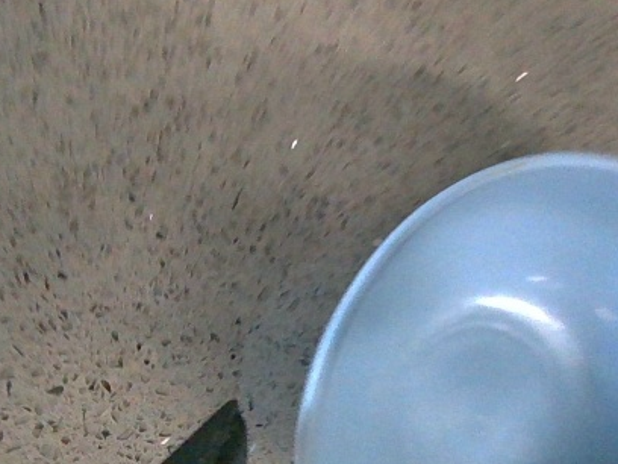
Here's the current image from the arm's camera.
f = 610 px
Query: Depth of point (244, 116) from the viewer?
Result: Approximately 18.7 cm.
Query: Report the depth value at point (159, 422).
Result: Approximately 15.9 cm.
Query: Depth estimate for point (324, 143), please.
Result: Approximately 19.1 cm.
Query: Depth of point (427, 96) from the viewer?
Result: Approximately 20.4 cm.
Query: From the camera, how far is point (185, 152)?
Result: Approximately 17.9 cm.
